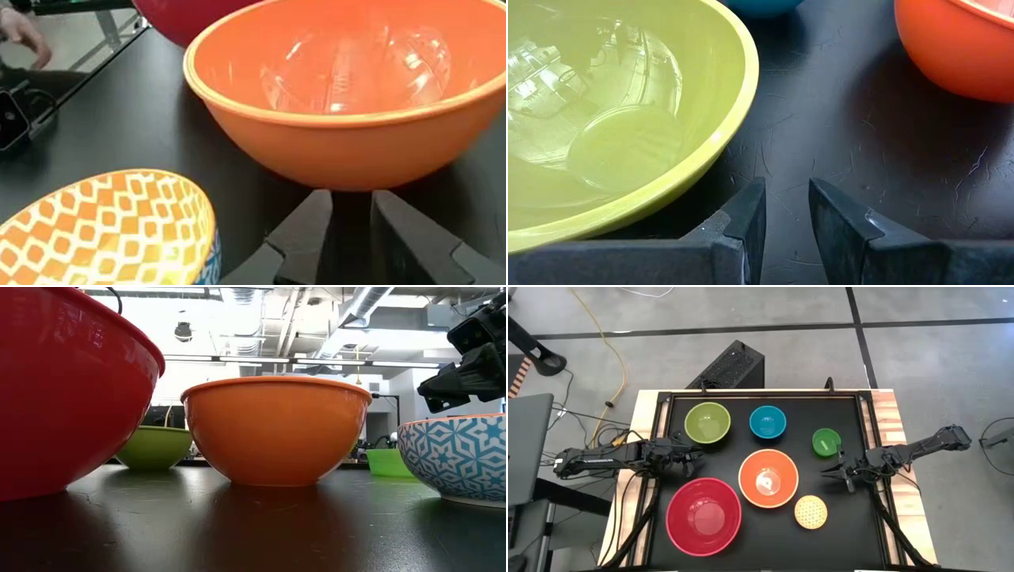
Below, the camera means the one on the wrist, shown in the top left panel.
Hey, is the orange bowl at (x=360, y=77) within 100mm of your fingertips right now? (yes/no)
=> no
